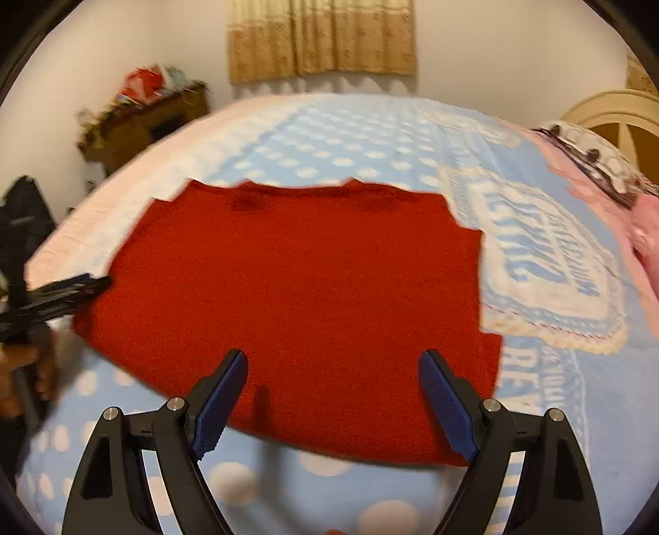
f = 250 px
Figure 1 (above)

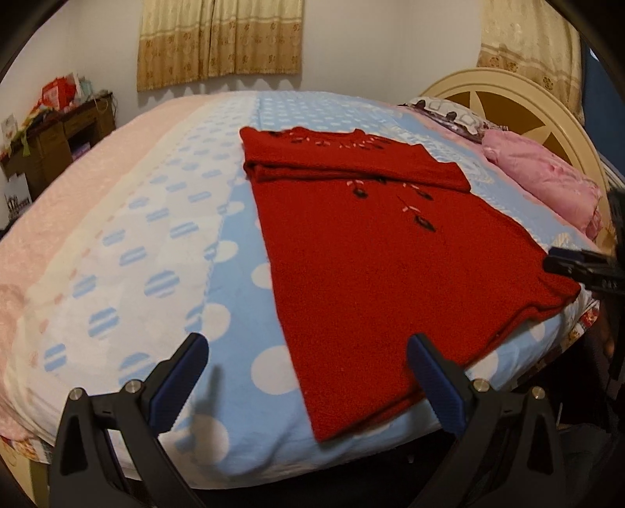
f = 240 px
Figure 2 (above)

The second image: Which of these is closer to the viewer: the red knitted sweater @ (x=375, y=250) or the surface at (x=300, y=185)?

red knitted sweater @ (x=375, y=250)

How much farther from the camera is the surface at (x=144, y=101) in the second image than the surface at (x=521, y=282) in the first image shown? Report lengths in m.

1.259

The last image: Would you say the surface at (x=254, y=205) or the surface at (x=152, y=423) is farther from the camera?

surface at (x=254, y=205)

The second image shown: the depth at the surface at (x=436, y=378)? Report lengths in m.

0.075

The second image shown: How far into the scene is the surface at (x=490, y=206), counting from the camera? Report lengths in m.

0.291

